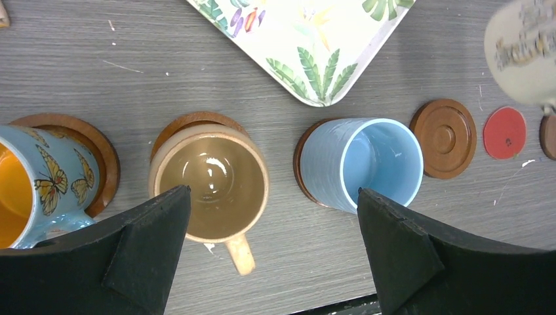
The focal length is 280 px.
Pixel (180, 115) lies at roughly 0.297 m from the camera.
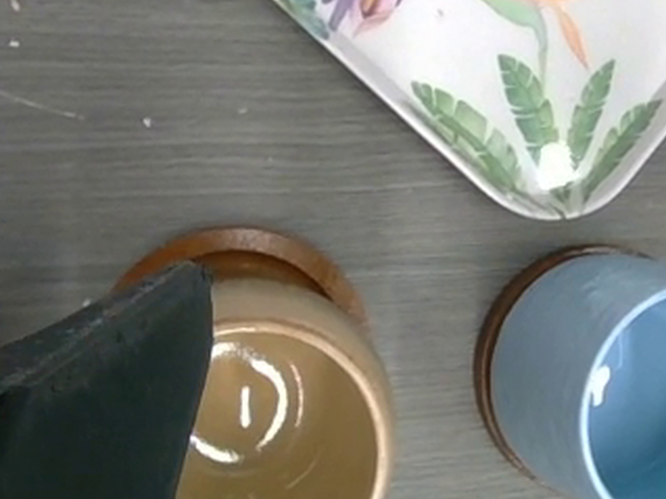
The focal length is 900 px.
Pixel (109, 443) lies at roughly 0.118 m from the camera.
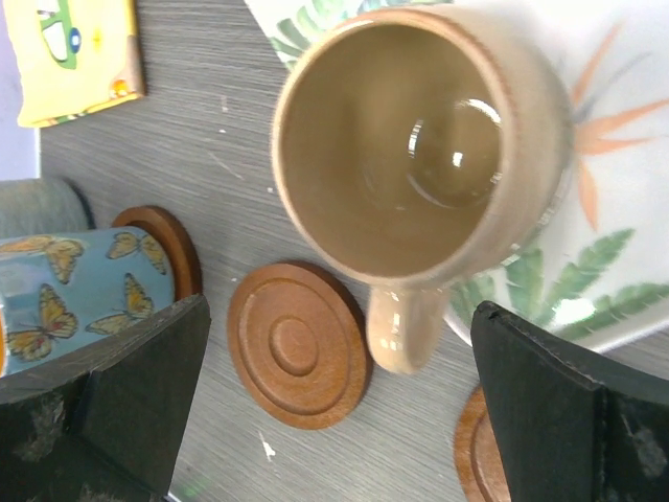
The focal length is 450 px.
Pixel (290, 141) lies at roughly 0.162 m from the camera.
